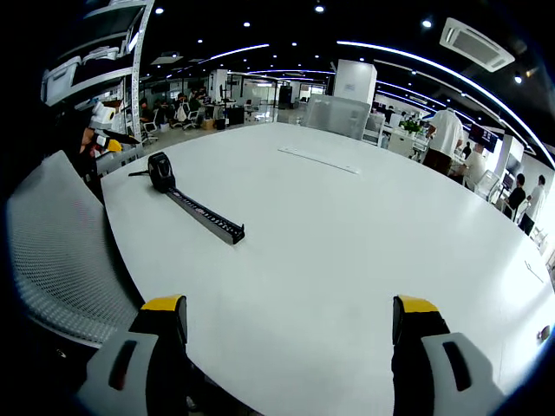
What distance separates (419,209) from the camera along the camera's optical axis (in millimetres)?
408

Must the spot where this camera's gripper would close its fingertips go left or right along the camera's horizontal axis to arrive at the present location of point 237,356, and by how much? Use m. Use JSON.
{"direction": "left", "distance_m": 0.051}

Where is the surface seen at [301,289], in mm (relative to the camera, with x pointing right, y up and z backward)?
(22, -95, -215)

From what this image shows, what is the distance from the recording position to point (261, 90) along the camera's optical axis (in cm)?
521.8

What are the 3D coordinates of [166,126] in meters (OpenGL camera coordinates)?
(-3.197, 2.361, -3.831)

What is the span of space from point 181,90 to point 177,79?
1.652 feet

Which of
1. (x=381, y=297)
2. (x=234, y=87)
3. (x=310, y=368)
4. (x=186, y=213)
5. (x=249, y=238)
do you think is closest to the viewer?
(x=310, y=368)

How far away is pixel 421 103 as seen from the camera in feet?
13.93

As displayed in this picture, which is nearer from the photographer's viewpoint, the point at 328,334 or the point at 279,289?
the point at 328,334

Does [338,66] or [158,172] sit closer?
[158,172]

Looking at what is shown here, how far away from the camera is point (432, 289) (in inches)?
8.14

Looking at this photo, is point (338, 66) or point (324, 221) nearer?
point (324, 221)

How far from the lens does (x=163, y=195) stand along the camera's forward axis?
0.36 m

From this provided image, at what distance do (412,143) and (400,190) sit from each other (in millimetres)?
2658

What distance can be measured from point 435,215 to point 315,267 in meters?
0.43

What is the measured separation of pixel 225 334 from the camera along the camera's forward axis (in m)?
0.16

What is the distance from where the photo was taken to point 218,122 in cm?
389.9

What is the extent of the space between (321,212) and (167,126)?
535.4 centimetres

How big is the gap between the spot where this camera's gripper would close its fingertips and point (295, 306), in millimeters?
84

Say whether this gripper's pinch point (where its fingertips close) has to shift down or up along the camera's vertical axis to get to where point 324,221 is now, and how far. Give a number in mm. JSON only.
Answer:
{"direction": "up", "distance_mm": 46}

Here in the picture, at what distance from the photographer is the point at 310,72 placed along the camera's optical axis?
4944 mm

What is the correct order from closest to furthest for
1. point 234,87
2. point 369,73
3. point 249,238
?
1. point 249,238
2. point 369,73
3. point 234,87

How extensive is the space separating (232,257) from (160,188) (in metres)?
0.27

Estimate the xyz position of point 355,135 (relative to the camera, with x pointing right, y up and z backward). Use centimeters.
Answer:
(44.1, 48.1, -101.1)

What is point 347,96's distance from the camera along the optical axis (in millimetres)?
4241

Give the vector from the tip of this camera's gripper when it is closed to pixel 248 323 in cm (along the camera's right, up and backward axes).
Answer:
(-4.3, -5.9, -4.6)

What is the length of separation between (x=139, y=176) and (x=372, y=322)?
0.66 metres
